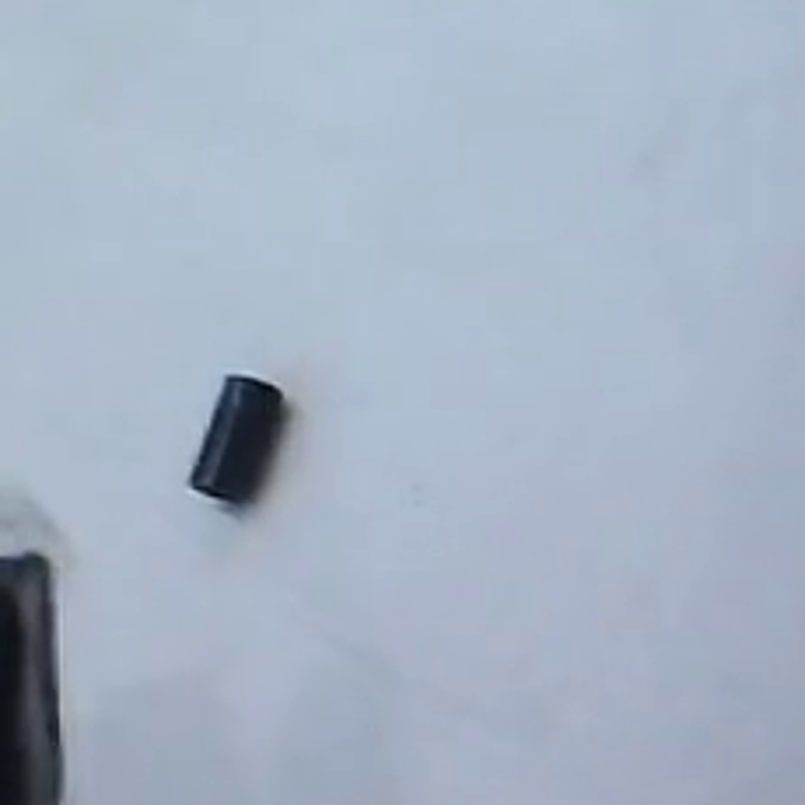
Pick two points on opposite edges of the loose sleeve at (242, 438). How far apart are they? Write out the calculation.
True size: about 3.7 cm
Endpoints: (220, 502), (262, 383)
Apparent size = sqrt((262 - 220)^2 + (502 - 383)^2) = 126 px
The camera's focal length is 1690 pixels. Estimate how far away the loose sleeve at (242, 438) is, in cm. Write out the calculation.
Distance = focal length * true size / apparent size = 1690 * 3.7 / 126 = 49.6 cm
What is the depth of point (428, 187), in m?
0.517
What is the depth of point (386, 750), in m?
0.438
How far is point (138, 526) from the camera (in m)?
0.514
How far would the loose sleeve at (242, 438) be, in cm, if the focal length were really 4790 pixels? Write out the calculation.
Distance = focal length * true size / apparent size = 4790 * 3.7 / 126 = 140.7 cm
